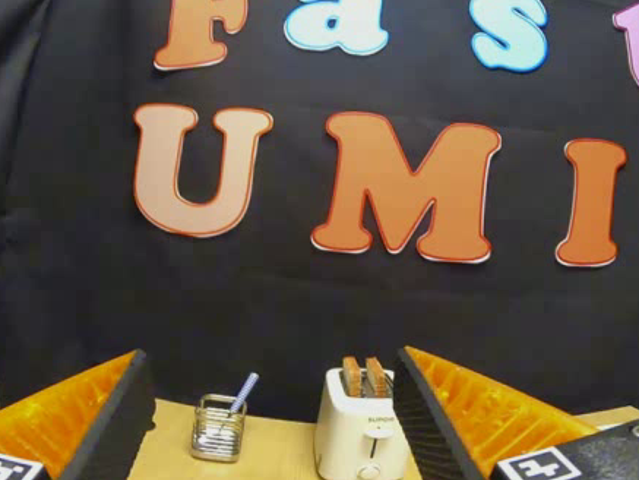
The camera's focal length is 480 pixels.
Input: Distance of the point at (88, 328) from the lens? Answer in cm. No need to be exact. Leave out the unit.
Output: 91
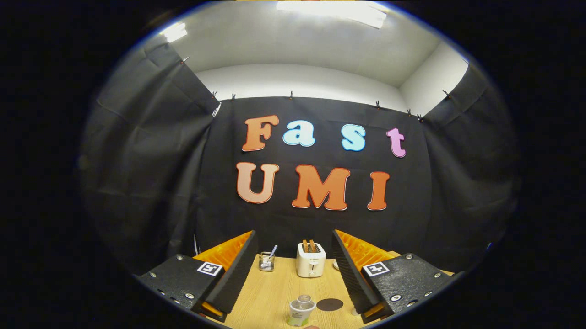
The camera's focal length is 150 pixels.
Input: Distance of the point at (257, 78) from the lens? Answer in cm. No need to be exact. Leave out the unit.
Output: 153
